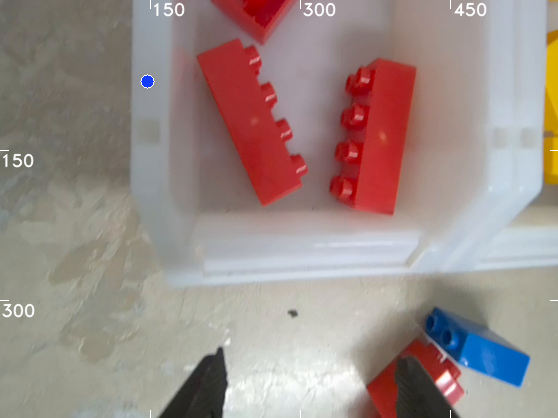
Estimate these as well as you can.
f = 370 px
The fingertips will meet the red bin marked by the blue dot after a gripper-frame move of 1.8 inches to the left, 2.5 inches up and 1.6 inches forward.
